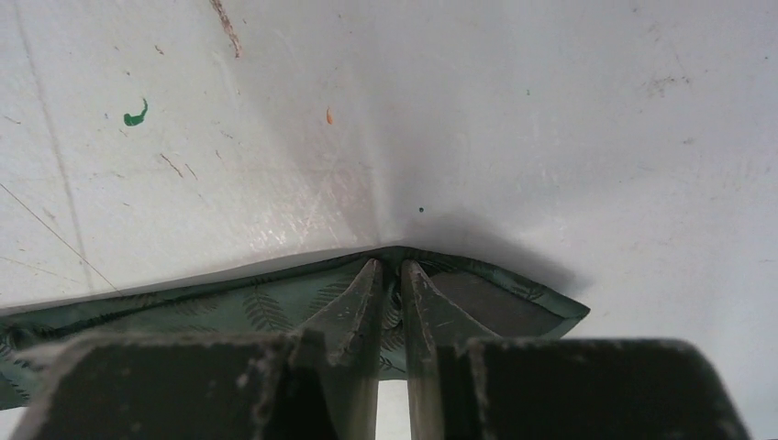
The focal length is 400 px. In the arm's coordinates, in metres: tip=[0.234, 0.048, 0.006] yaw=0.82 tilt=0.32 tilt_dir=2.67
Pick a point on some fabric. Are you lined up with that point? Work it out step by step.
Fabric: at (263, 302)
Where the gripper would land: (390, 265)
Error right in the image ≈ -0.053 m
Error up in the image ≈ -0.021 m
Image right, in the arm's axes = (cos(yaw), sin(yaw)) = (cos(0.82), sin(0.82)) = (0.682, 0.731)
Image up, in the arm's axes = (-sin(yaw), cos(yaw)) = (-0.731, 0.682)
Move = error right × image right + error up × image up = -0.053 × (0.682, 0.731) + (-0.021) × (-0.731, 0.682) = (-0.021, -0.053) m
Target = tip + move = (0.234, 0.048) + (-0.021, -0.053) = (0.213, -0.005) m
Distance to move = √((-0.021)² + (-0.053)²) = 0.057 m
Lined up (within 0.02 m)? 0.057 ≥ 0.02, so no
